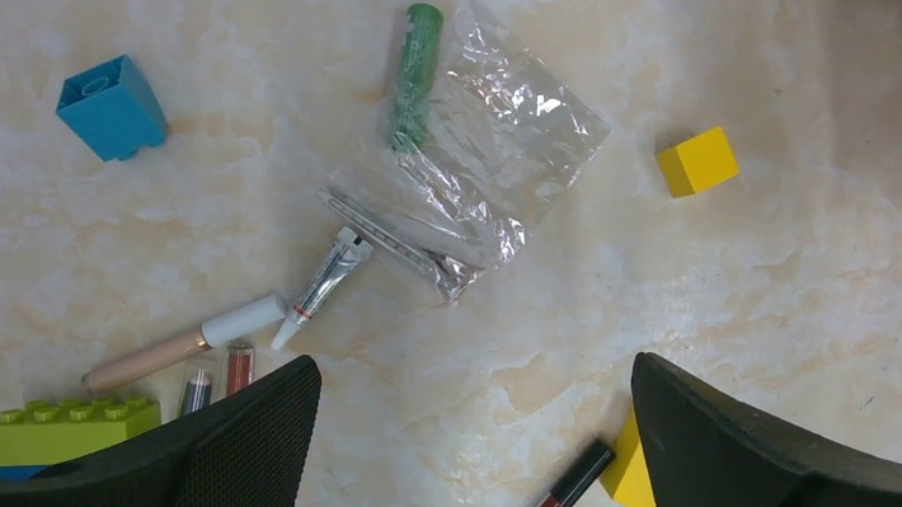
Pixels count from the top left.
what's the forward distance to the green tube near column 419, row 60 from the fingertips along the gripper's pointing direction 17.1 cm forward.
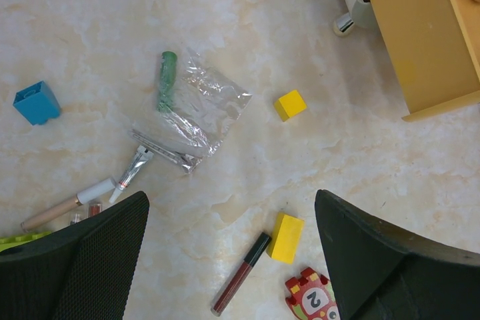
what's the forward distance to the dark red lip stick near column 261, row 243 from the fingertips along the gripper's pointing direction 5.5 cm forward.
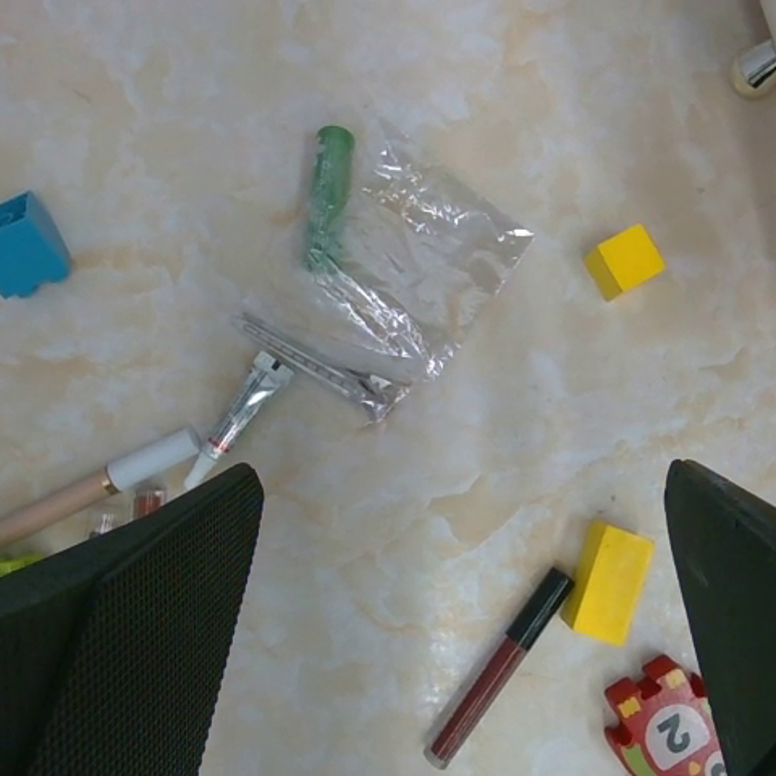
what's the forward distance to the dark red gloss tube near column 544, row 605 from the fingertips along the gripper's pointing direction 5.0 cm forward.
